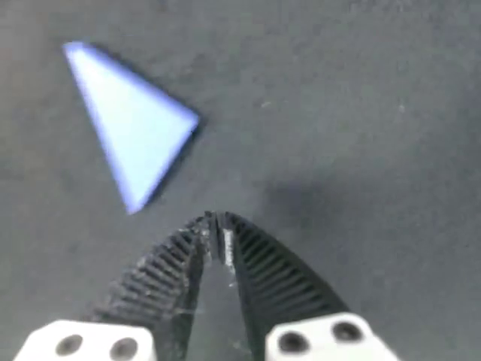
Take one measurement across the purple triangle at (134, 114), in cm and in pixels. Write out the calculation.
Real size ~ 3.5 cm
Edge pixels: (95, 130), (175, 98)
Size in the image = sqrt((175 - 95)**2 + (130 - 98)**2) = 86 px
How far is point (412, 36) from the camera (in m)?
0.119
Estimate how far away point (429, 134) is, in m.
0.135
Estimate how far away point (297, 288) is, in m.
0.091
